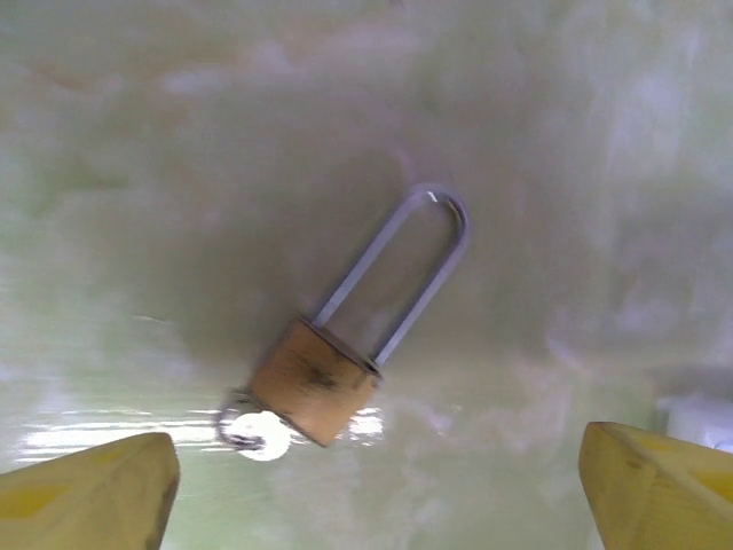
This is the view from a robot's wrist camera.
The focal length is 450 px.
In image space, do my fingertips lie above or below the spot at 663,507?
above

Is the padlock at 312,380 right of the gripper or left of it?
left

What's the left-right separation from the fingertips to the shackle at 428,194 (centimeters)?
1.6 centimeters to the right

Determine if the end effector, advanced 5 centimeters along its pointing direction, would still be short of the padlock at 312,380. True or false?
false

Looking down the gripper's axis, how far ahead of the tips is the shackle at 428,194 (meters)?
roughly 0.061 meters

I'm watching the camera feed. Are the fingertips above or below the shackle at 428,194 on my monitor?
below

